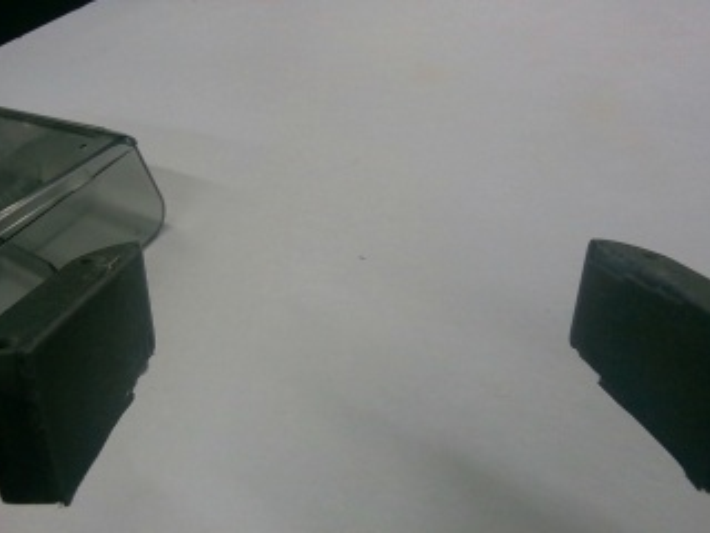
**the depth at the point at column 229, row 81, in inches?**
14.0 inches.

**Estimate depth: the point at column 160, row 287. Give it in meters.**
0.209 meters.

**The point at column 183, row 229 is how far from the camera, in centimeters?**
23.6 centimeters.

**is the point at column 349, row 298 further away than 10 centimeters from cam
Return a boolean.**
True

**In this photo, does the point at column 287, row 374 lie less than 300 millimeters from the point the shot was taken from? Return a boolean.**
True

